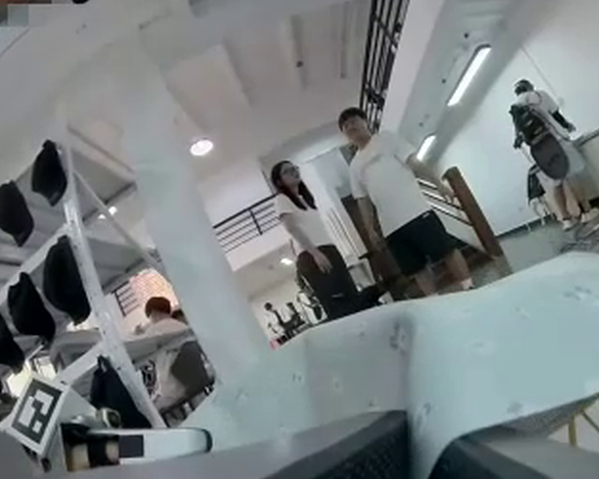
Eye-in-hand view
### Determine the distance from the spot at (532,31) to the spot at (479,219). Give it in cm. Return JSON.
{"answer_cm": 242}

### Please estimate how far the spot at (215,349) lies from the spot at (471,204). Give it in cm. Return JSON.
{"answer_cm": 321}

### At what distance from the camera does the spot at (257,54) appear? Give it in cm. Return JSON.
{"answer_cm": 648}

### Which one is closer to the lens, the spot at (479,219) or the spot at (215,349), in this image? Return JSON.
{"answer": "spot at (215,349)"}

### Find out if the spot at (400,263) is farther than 110 cm from the camera
Return JSON.
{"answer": true}

